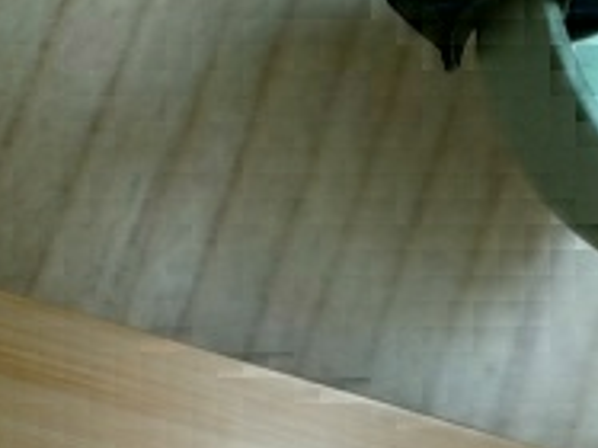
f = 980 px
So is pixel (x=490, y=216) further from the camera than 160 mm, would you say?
yes
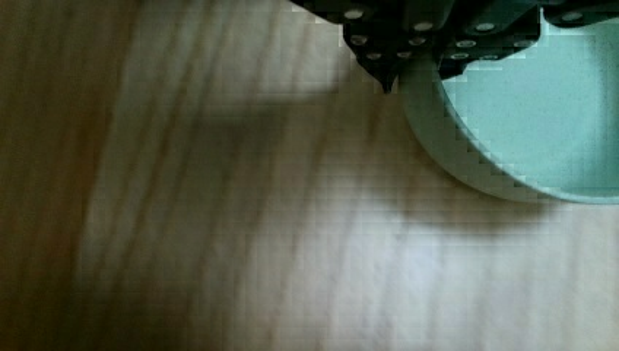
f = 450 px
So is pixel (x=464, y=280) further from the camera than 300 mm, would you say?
no
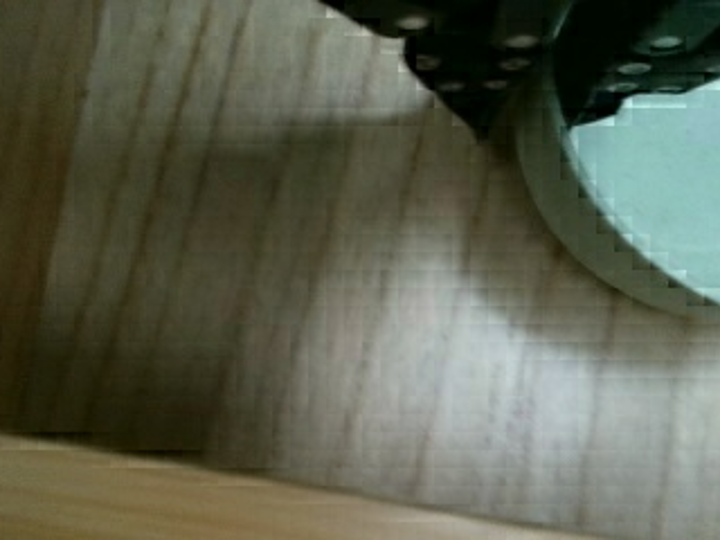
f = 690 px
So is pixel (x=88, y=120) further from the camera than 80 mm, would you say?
yes
